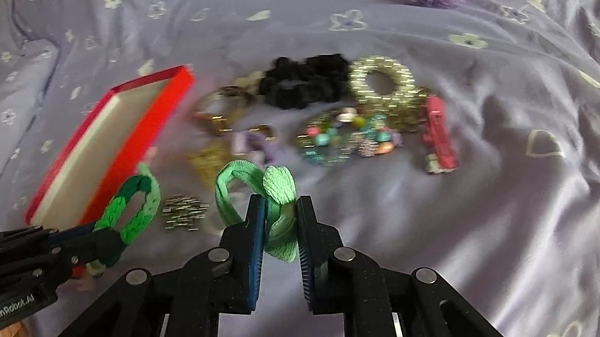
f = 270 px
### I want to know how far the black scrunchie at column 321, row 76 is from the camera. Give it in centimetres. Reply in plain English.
The estimated depth of the black scrunchie at column 321, row 76 from the camera is 23.0 cm.

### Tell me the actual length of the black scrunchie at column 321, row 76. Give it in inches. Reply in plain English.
The longest measurement of the black scrunchie at column 321, row 76 is around 3.2 in.

